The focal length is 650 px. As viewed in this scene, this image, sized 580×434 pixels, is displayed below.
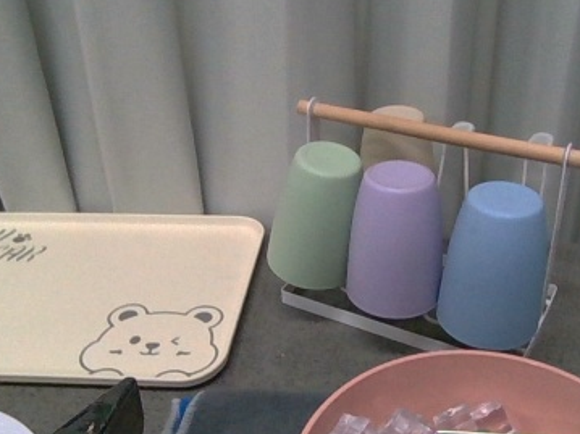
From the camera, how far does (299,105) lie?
58.5 centimetres

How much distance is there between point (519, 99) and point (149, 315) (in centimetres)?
42.7

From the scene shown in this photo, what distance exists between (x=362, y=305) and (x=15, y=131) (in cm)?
43.1

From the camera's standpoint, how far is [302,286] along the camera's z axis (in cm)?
54.1

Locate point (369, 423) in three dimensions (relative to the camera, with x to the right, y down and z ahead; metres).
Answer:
(0.045, 0.118, 0.359)

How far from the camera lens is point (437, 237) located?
468 mm

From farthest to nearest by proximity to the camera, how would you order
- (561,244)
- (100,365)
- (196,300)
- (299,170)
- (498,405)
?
(561,244) > (196,300) > (100,365) > (299,170) > (498,405)

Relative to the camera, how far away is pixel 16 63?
0.67m

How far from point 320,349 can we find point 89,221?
0.35 metres

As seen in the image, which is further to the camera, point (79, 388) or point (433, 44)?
point (433, 44)

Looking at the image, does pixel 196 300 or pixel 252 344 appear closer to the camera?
pixel 252 344

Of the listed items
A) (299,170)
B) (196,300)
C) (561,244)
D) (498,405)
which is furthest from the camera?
(561,244)

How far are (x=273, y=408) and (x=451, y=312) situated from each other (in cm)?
14.9

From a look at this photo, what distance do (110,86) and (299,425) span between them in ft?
1.30

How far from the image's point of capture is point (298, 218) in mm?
517

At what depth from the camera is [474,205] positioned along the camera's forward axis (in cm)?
43.3

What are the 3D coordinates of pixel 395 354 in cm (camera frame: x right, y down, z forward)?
(9.0, 11.7, 53.7)

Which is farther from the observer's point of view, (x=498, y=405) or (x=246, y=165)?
(x=246, y=165)

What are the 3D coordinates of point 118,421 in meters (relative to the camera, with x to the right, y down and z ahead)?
(-0.024, 0.029, 0.090)

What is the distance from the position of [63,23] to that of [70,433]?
0.65m

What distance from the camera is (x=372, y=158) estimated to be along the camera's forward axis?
58.9 cm

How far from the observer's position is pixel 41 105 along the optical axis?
703mm

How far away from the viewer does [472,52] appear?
640 mm
